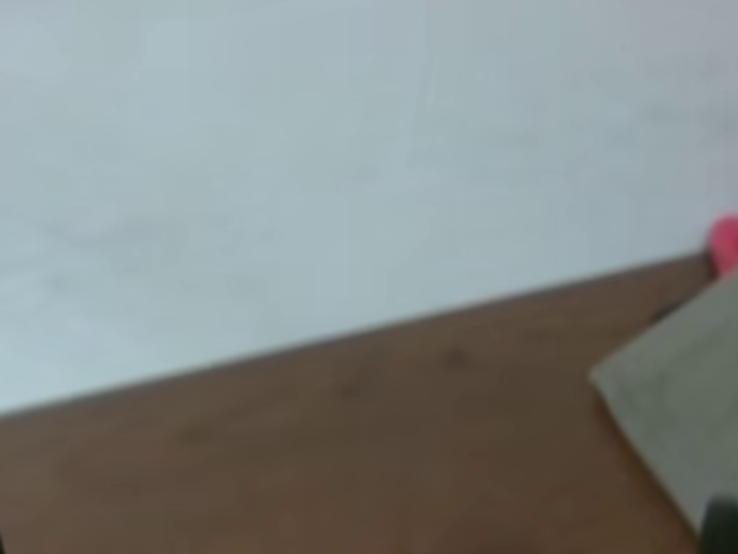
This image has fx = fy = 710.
> The spot at pixel (131, 146) — depth?
56.4 cm.
> Find the distance between the spot at pixel (697, 374) and the spot at pixel (383, 135).
29.8 cm.
> From where this photo was taken, how far away is the spot at pixel (697, 374)?
47.2 cm.
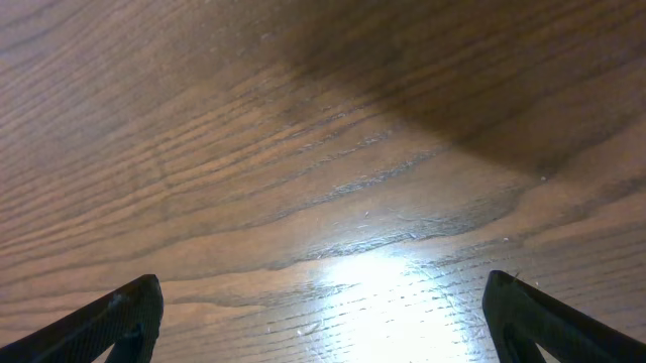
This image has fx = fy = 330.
> The spot at pixel (627, 313) — depth?
13.8 cm.
> Find the distance between the spot at pixel (238, 18) and the spot at pixel (627, 250).
20.3 cm.
> From where this photo was taken, how far away is the spot at pixel (627, 250)?
13.4 cm.
